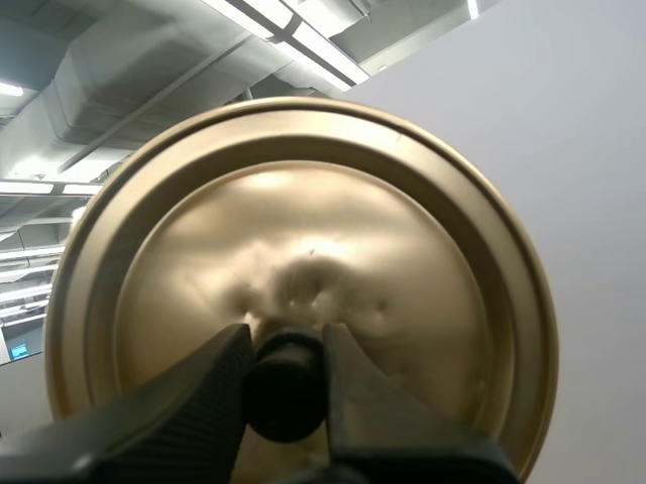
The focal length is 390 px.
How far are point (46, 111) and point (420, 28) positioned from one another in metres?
3.53

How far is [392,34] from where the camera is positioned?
12.842 ft

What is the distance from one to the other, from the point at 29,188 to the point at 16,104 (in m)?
0.72

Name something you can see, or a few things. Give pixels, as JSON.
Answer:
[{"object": "lid", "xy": [302, 222]}]

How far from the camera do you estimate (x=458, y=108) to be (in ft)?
1.66

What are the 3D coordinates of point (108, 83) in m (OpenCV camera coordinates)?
(-1.657, -1.184, 2.906)

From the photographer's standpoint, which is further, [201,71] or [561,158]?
[201,71]

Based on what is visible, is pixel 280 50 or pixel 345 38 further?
pixel 345 38

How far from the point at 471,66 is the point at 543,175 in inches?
6.61

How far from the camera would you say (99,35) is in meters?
2.88

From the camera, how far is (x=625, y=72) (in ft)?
1.40

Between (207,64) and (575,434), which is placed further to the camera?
(207,64)

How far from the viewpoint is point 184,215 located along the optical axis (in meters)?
0.15

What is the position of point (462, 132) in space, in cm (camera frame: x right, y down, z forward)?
(17.0, -14.0, 50.3)

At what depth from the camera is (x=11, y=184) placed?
11.097 ft

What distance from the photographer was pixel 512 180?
472 mm

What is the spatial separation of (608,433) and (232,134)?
1.809 ft

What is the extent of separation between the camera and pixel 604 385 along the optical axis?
45.5cm
